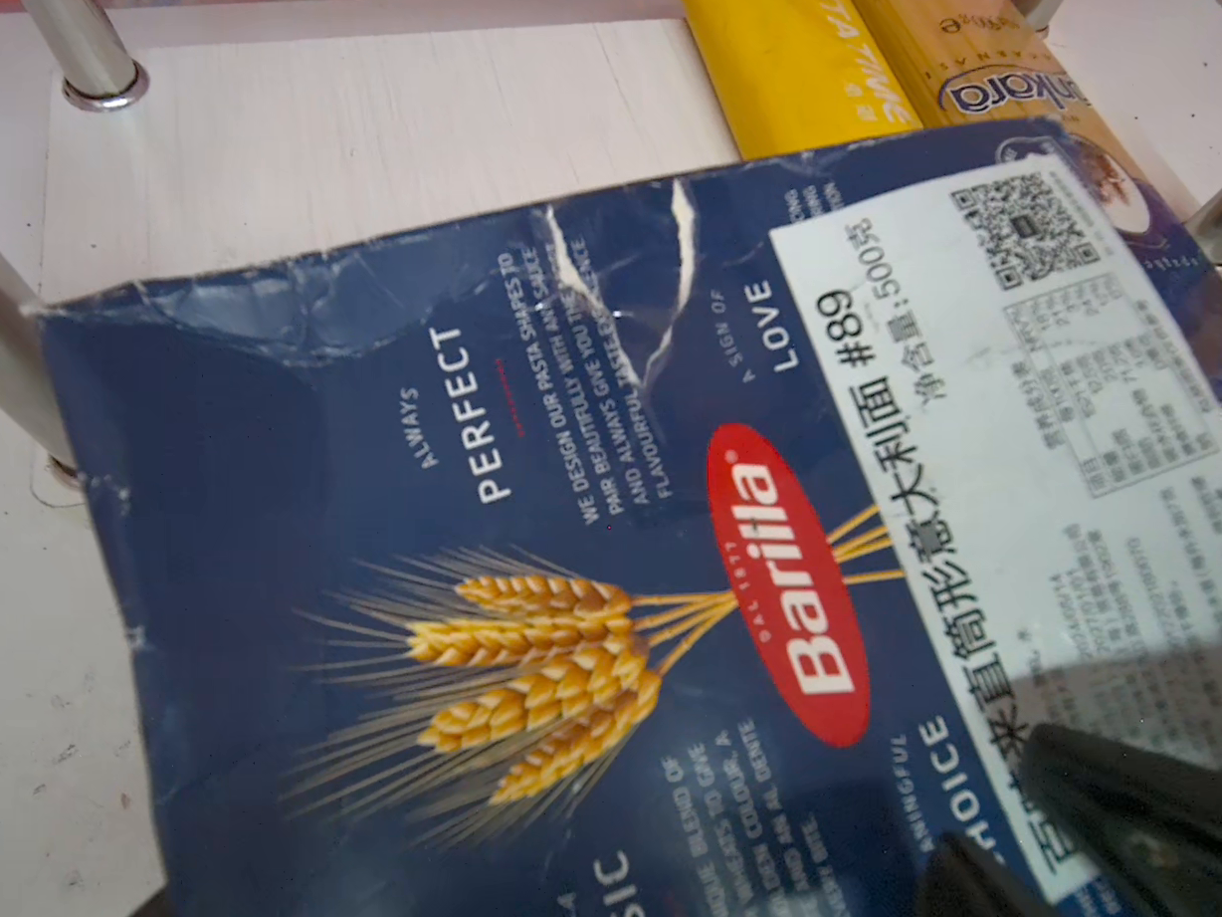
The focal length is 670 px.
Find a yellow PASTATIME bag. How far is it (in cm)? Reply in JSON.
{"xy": [808, 90], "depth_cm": 27.7}
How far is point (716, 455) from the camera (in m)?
0.117
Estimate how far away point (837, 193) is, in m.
0.134
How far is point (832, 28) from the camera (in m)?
0.294
